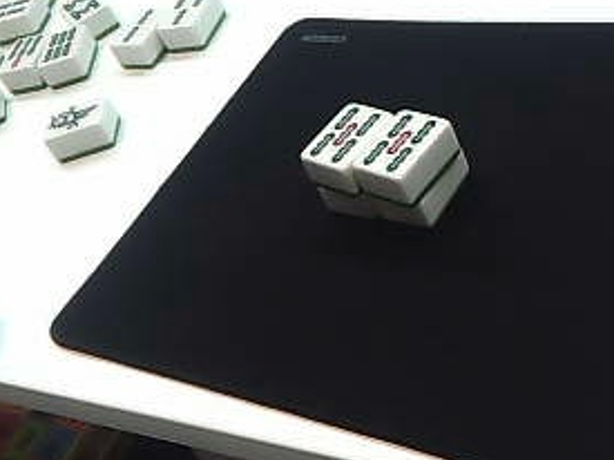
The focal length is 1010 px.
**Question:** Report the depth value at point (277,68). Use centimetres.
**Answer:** The depth is 67.5 centimetres.

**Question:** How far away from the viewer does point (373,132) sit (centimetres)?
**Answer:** That's 51.6 centimetres.

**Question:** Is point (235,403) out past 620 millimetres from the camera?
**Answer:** No.

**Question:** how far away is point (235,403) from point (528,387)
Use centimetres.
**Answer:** Roughly 14.4 centimetres in a straight line.

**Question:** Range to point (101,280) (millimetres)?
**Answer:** 591 millimetres.

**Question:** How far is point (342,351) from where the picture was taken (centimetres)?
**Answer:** Looks like 47.9 centimetres.

